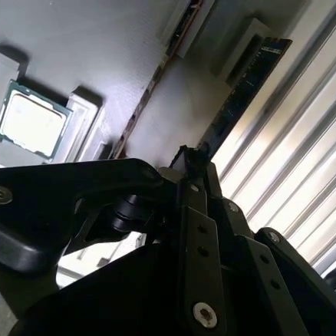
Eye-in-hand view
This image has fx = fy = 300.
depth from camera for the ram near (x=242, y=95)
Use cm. 14.3 centimetres
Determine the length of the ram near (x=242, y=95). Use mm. 58 millimetres
